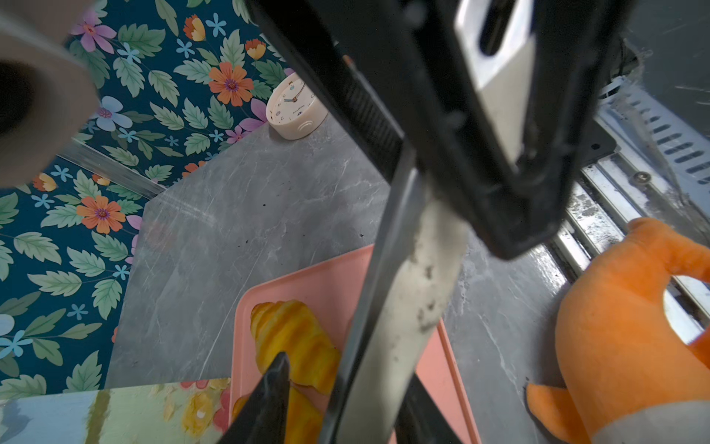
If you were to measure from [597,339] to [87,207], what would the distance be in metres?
0.830

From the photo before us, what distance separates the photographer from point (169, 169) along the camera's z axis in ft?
2.168

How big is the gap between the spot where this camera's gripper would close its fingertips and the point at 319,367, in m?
0.188

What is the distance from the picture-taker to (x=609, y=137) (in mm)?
230

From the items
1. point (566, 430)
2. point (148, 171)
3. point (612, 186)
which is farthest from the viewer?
point (148, 171)

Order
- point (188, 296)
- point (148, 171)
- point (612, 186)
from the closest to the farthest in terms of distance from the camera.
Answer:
point (612, 186) < point (188, 296) < point (148, 171)

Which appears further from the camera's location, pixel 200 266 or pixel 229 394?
pixel 200 266

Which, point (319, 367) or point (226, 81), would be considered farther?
point (226, 81)

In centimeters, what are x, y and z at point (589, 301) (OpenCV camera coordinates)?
(17.4, 5.0, 17.3)

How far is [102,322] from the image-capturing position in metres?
0.501

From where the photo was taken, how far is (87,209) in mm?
547

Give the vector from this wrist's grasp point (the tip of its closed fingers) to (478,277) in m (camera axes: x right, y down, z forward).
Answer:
(0.140, -0.001, 0.156)

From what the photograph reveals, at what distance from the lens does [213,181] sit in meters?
0.538

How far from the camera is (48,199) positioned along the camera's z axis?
19.51 inches

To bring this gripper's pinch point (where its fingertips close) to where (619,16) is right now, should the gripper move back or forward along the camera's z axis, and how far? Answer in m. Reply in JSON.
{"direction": "back", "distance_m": 0.055}

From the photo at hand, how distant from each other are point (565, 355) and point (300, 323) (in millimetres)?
231

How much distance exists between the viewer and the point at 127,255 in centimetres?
58.5

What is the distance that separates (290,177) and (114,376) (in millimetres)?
461

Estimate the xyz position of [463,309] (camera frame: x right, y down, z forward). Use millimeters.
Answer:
(122, 79, 245)

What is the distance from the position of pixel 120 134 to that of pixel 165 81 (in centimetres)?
17.8

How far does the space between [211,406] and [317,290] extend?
0.577ft

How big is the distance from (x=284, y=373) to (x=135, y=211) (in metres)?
0.754

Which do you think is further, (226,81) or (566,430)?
(226,81)

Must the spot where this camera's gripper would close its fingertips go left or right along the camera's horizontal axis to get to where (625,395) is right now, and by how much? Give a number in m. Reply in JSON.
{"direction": "right", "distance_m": 0.162}

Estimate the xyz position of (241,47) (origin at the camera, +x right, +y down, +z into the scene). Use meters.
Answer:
(-0.190, -0.318, 0.477)

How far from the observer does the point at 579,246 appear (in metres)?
0.224

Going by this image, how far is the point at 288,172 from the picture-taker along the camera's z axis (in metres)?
0.440
